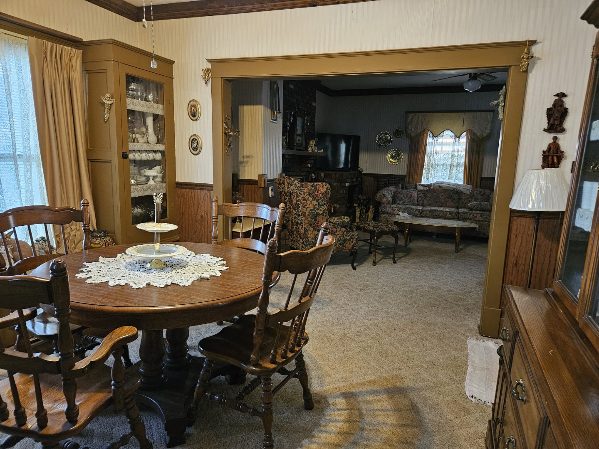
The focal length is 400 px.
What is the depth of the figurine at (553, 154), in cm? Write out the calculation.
Opposite edges: (554, 135), (552, 168)
True span ≈ 22.4 cm
Span in pixels = √((554 - 552)² + (168 - 135)²) = 33 px
Distance = focal length × true span / span in pixels = 400 × 22.4 / 33 = 271.5 cm
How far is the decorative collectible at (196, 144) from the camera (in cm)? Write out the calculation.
Opposite edges: (195, 134), (195, 155)
True span ≈ 20.4 cm
Span in pixels = 155 - 134 = 21 px
Distance = focal length × true span / span in pixels = 400 × 20.4 / 21 = 388.6 cm
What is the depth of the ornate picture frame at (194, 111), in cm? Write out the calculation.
Opposite edges: (194, 99), (194, 121)
True span ≈ 20.8 cm
Span in pixels = 121 - 99 = 22 px
Distance = focal length × true span / span in pixels = 400 × 20.8 / 22 = 378.2 cm
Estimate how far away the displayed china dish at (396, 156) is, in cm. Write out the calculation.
Opposite edges: (386, 156), (403, 156)
True span ≈ 34.7 cm
Span in pixels = 403 - 386 = 17 px
Distance = focal length × true span / span in pixels = 400 × 34.7 / 17 = 816.5 cm
